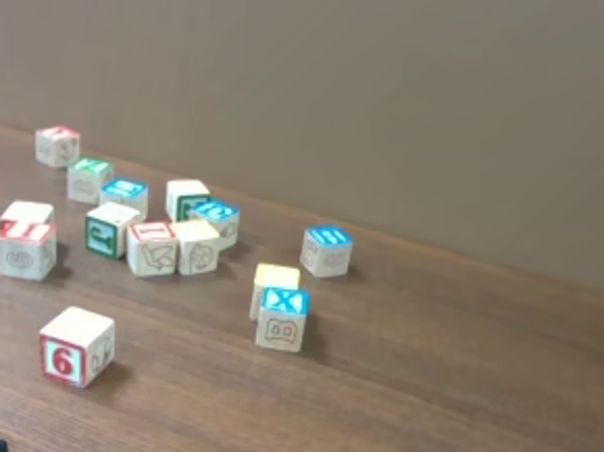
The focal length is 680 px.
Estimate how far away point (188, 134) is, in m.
0.678
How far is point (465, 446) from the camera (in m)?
0.391
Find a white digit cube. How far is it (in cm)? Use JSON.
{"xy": [286, 303], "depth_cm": 44.2}
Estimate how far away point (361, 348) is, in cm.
46.2
